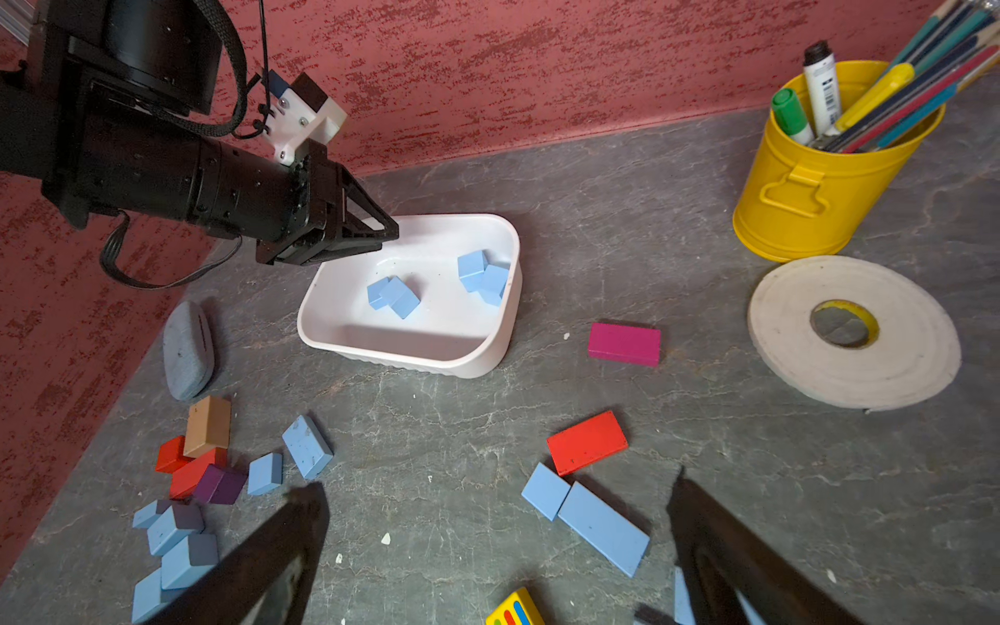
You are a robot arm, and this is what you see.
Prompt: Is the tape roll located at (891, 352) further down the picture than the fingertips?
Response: No.

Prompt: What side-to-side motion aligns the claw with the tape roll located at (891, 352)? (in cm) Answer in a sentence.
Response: The lateral move that lines the hand up with the tape roll located at (891, 352) is 29.2 cm to the right.

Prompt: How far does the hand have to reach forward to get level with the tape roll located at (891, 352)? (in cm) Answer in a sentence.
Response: The approach-axis offset between the TCP and the tape roll located at (891, 352) is 15.6 cm.

